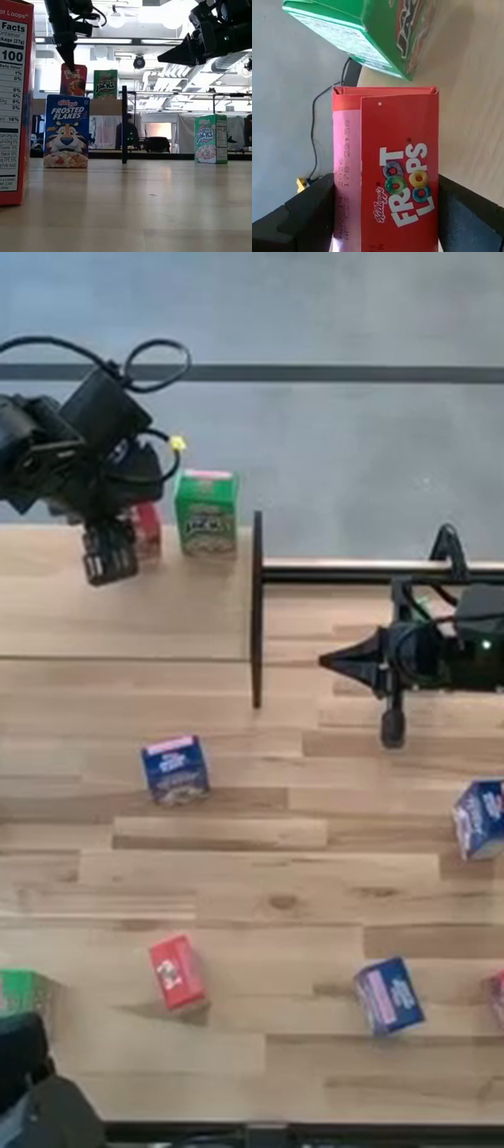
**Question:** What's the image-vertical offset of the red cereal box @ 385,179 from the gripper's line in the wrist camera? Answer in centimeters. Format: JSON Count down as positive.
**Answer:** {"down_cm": -1.4}

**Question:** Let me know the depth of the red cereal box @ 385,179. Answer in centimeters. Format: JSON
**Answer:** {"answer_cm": 8.7}

